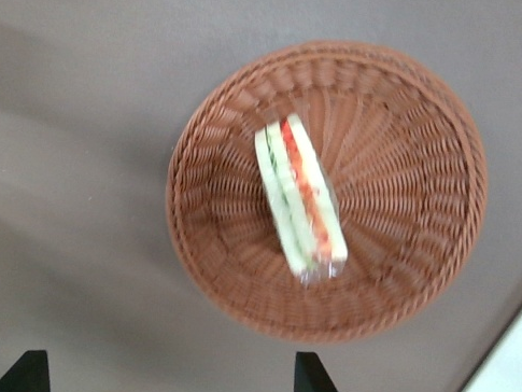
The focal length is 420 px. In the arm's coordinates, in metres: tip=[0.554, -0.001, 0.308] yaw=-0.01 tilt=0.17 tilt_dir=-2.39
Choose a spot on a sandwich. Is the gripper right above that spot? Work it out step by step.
Sandwich: pixel (301, 201)
Where the gripper would land: (226, 195)
Error right in the image ≈ 0.069 m
Error up in the image ≈ 0.014 m
Image right, in the arm's axes = (cos(yaw), sin(yaw)) = (cos(-0.01), sin(-0.01)) = (1.000, -0.010)
Image up, in the arm's axes = (-sin(yaw), cos(yaw)) = (0.010, 1.000)
Move = error right * image right + error up * image up = 0.069 * (1.000, -0.010) + 0.014 * (0.010, 1.000) = (0.069, 0.013) m
New position = tip + move = (0.554, -0.001) + (0.069, 0.013) = (0.623, 0.012) m
Distance to move = sqrt(0.069^2 + 0.013^2) = 0.070 m
Lined up (within 0.02 m)? 0.070 >= 0.02, so no
